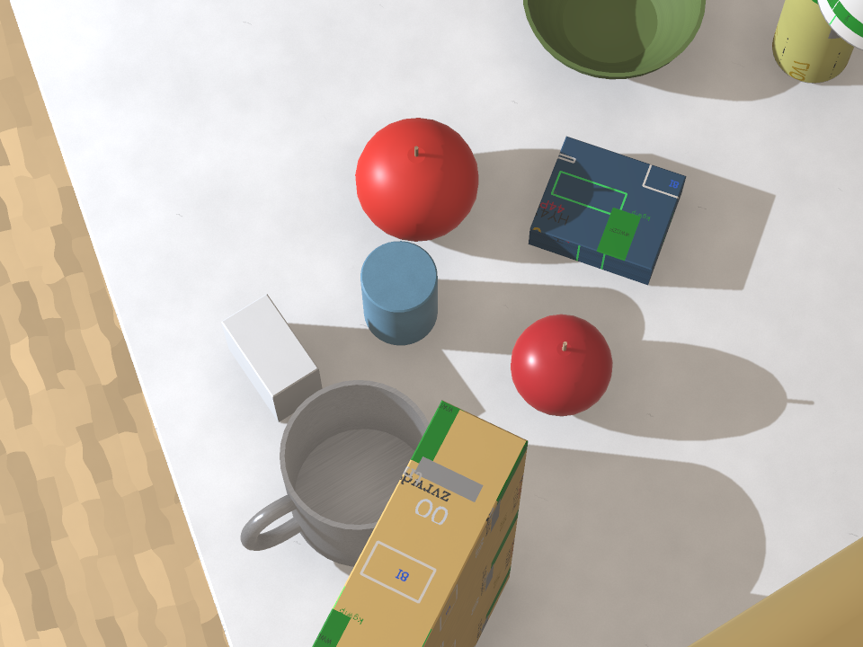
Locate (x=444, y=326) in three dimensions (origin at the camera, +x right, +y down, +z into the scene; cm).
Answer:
(0.8, 0.2, 129.4)

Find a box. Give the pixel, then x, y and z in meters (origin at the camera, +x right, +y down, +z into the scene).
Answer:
(606, 210), at (0.113, -0.073, 1.293)

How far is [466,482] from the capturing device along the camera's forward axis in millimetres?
964

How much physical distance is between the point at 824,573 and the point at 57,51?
0.75 m

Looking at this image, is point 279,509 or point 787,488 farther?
point 787,488

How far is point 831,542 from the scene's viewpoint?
1.24 meters

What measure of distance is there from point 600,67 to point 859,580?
2.020ft

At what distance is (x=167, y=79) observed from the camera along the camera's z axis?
53.48 inches

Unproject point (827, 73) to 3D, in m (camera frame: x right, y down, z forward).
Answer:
(0.265, -0.167, 1.339)

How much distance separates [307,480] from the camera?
1.25m

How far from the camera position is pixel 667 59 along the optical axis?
1319 millimetres

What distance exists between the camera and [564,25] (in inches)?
53.83

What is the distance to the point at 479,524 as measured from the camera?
95.6 cm

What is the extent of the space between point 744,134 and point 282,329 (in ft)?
1.13

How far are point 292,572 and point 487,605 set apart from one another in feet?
0.44

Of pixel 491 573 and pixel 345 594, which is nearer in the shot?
pixel 345 594

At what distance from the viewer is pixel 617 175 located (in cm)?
130.2

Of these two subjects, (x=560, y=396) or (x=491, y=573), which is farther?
(x=560, y=396)
